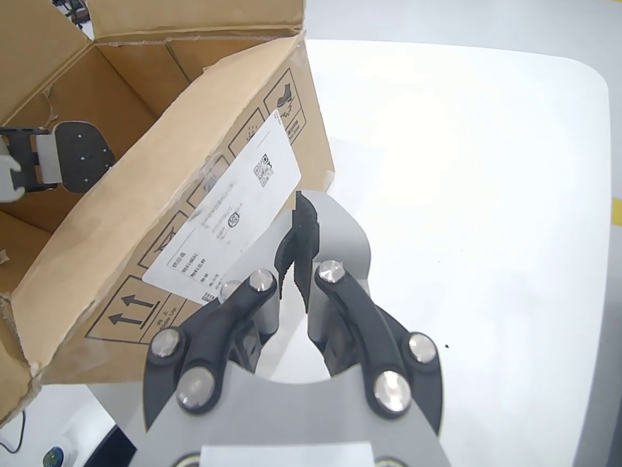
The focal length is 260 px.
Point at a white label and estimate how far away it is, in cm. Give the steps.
Location: (251, 192)
Edges: (173, 292), (290, 145)
Size in the image = sqrt((290 - 173)**2 + (292 - 145)**2) = 188 px
Real size ~ 12.8 cm
Depth = focal length * real size / size in the image = 260 * 12.8 / 188 = 17.7 cm
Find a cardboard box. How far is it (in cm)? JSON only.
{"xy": [58, 313], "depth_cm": 12.0}
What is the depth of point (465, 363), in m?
0.189
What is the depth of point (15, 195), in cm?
18.4
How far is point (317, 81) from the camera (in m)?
0.394
